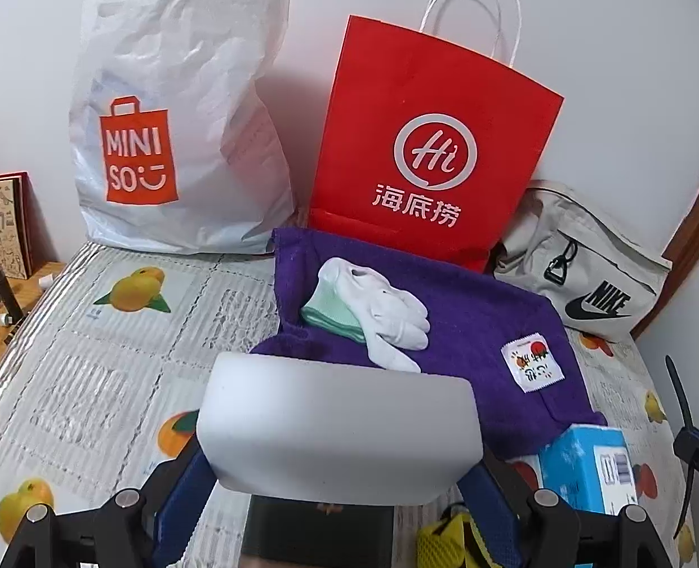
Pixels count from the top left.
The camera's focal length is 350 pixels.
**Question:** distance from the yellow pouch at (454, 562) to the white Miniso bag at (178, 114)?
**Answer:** They're about 0.378 m apart.

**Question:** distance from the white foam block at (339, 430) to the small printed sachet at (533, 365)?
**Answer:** They're about 0.335 m apart.

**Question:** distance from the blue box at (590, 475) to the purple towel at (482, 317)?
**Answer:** They're about 0.228 m apart.

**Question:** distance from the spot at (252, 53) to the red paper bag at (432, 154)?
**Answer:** They're about 0.198 m apart.

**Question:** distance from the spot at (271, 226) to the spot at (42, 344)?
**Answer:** They're about 0.269 m apart.

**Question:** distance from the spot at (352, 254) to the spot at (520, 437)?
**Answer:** They're about 0.251 m apart.

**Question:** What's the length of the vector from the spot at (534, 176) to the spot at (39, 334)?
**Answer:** ~0.657 m

